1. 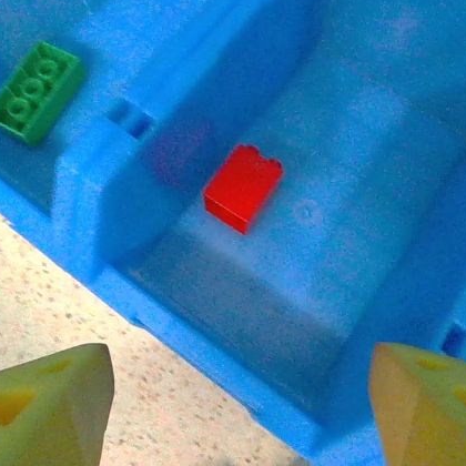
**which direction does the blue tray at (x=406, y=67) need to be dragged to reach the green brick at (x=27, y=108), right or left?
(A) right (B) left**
(B)

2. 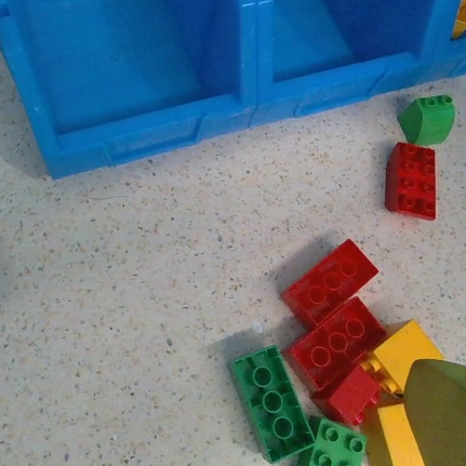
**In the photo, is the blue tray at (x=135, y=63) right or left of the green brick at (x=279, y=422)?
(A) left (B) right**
(A)

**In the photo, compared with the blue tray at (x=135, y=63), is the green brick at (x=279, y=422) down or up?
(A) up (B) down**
(B)

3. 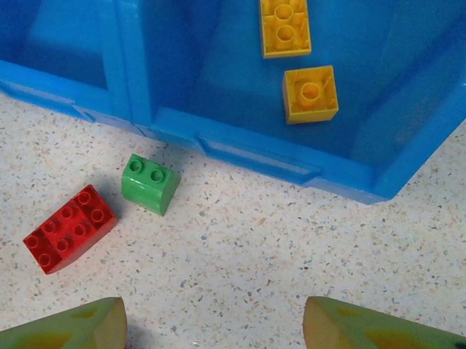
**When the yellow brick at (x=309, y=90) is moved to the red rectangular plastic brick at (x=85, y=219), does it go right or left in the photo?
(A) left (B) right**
(A)

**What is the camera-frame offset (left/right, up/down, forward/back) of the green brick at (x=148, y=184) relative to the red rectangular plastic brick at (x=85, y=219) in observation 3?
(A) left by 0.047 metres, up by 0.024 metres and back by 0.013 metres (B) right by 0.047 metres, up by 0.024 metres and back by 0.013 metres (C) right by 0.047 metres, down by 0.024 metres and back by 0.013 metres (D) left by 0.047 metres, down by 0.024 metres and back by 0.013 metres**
(B)

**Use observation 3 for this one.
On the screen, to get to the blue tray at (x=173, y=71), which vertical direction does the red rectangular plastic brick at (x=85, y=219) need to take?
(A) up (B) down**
(A)

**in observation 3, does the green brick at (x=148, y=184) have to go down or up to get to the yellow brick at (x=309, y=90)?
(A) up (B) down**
(A)

